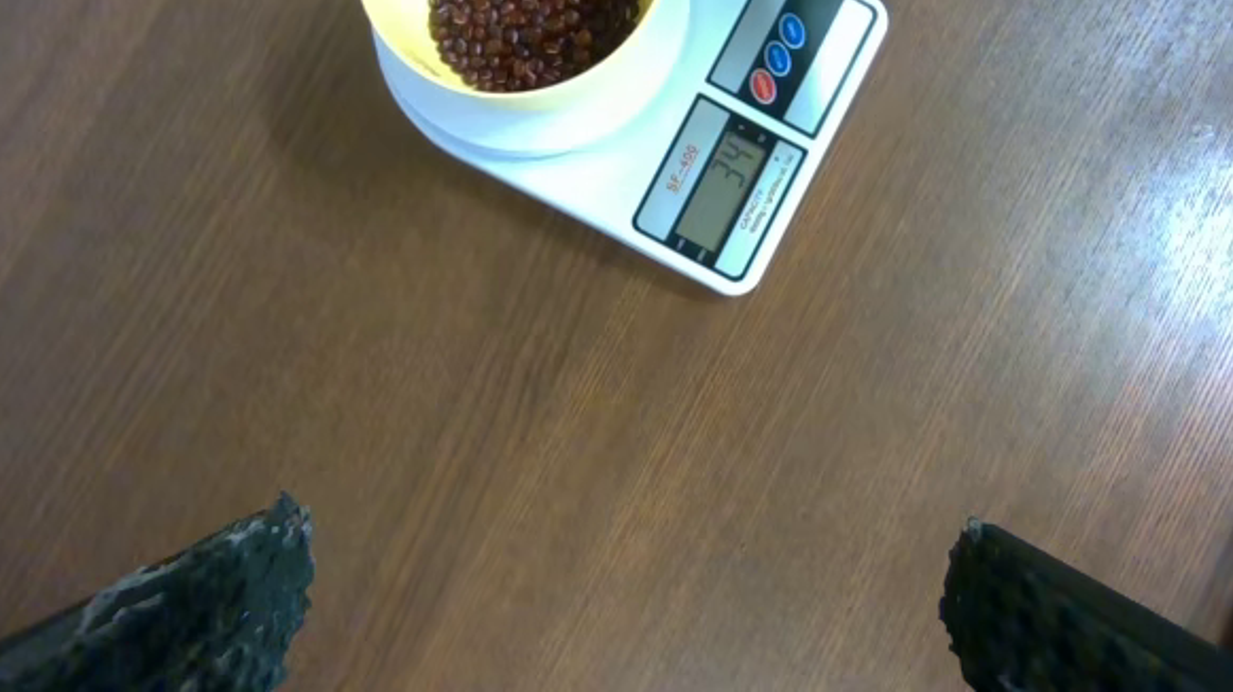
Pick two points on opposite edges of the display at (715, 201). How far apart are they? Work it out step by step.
Real span ≈ 5.2 cm
Endpoints: (694, 241), (748, 140)
Apparent span = √((748 - 694)² + (241 - 140)²) = 115 px
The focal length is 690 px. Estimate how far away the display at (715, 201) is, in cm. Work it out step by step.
Depth = focal length × real span / apparent span = 690 × 5.2 / 115 = 31.2 cm
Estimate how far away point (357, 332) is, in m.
0.33
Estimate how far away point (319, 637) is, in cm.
32.0
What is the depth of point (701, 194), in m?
0.31
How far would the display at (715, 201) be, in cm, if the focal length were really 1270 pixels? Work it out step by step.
Depth = focal length × real span / apparent span = 1270 × 5.2 / 115 = 57.4 cm
